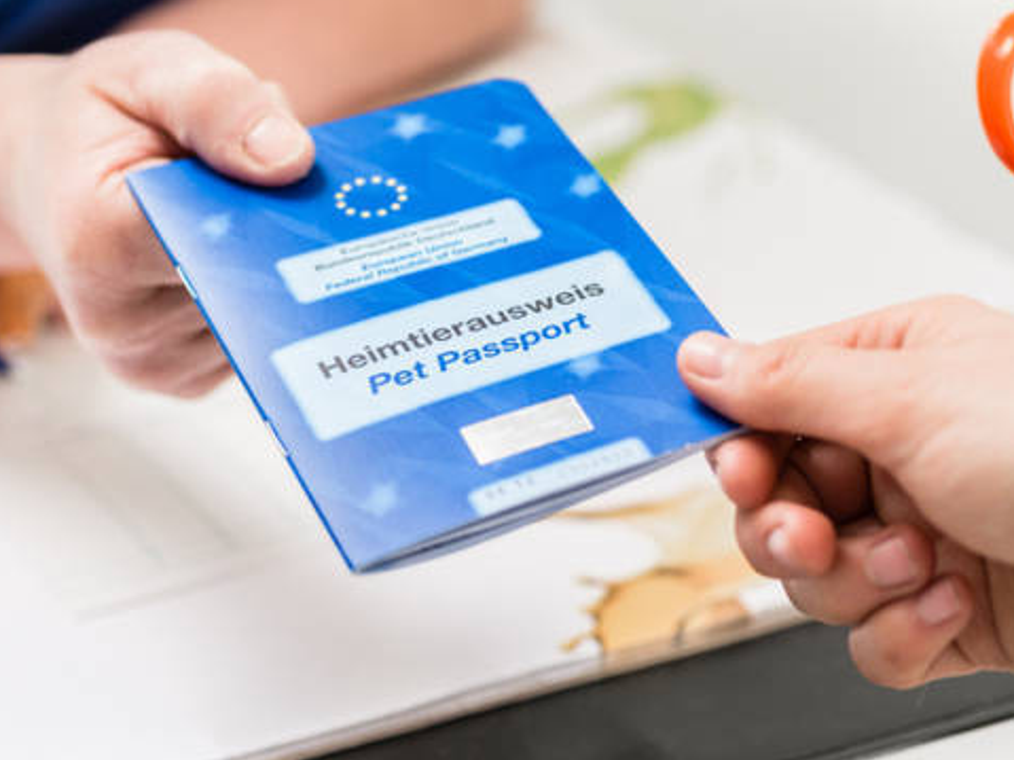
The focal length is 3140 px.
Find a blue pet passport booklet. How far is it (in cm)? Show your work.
Pixel: (443, 320)
Edge pixels: (130, 181), (714, 439)
Size in pixels = sqrt((714 - 130)^2 + (439 - 181)^2) = 638 px
True size ≈ 16.5 cm
Depth = focal length * true size / size in pixels = 3140 * 16.5 / 638 = 81.2 cm
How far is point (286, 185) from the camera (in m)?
0.85
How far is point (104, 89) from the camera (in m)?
0.90
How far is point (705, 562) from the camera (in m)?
0.94
